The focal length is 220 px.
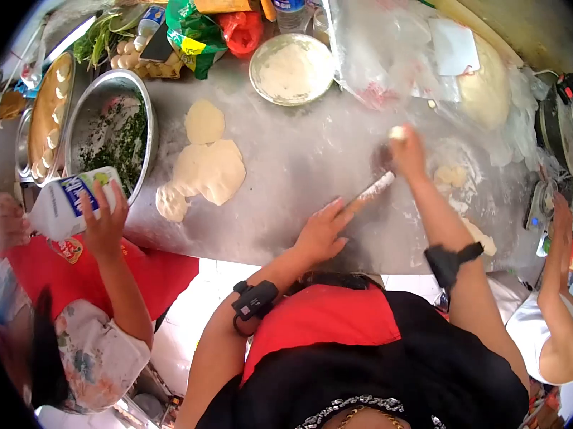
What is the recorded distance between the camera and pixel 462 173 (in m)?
0.461

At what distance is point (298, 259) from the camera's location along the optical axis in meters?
0.383

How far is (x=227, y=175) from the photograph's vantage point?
0.491 metres

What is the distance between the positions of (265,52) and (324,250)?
43.2 centimetres

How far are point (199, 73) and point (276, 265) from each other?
0.480m

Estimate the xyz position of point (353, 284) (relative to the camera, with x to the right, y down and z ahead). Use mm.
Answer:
(142, 151, 438)

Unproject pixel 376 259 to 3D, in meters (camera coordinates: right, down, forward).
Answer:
(0.234, 0.119, 0.534)

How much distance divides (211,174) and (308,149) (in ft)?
0.755

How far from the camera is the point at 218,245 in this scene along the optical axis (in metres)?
0.543

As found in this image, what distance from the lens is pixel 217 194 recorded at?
50.5cm

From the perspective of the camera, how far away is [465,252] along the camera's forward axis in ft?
0.861

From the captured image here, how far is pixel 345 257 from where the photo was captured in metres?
0.535

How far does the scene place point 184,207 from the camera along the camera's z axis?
20.41 inches

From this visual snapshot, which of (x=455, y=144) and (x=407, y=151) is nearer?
(x=407, y=151)

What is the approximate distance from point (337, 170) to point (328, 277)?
9.55 inches

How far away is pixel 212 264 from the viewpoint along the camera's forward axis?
1.510 metres

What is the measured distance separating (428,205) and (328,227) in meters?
0.202

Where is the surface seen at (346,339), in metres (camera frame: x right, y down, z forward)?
(0.056, 0.122, 0.182)

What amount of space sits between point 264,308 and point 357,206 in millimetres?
302
